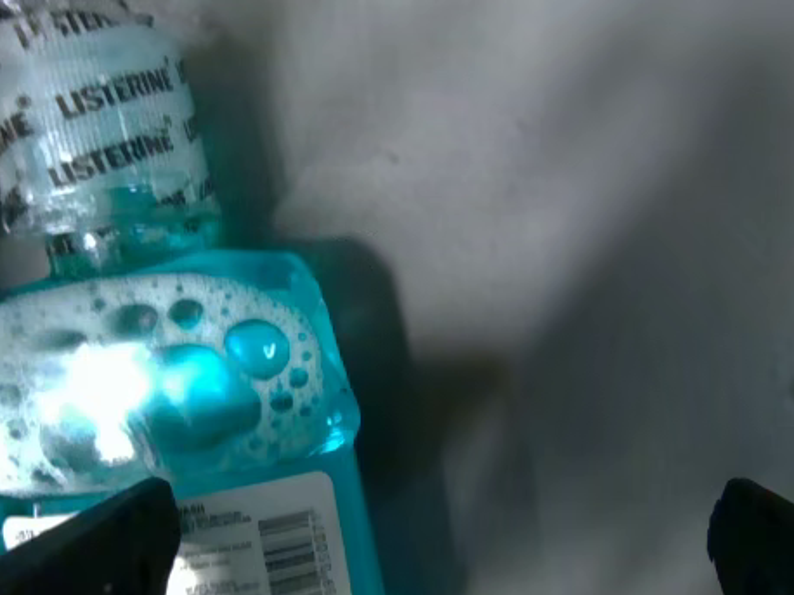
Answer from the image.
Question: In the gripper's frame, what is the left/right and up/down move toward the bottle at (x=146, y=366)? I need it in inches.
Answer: 1.9in left; 0.9in up

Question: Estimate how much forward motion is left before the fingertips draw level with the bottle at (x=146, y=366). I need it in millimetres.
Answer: 10mm

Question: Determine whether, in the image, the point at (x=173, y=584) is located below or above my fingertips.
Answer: below

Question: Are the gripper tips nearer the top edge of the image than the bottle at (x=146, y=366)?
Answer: no

